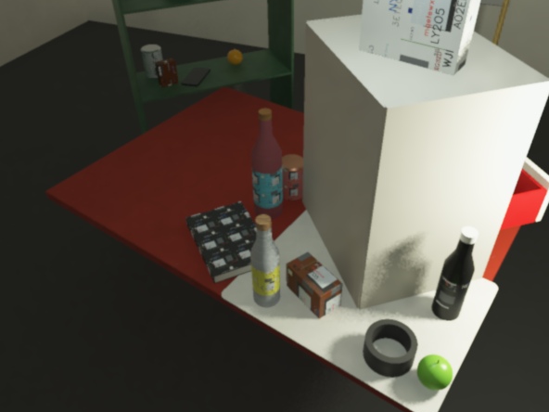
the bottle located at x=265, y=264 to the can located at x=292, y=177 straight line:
0.37 metres.
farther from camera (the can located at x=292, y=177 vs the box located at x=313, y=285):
The can.
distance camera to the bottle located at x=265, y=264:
1.01 metres.
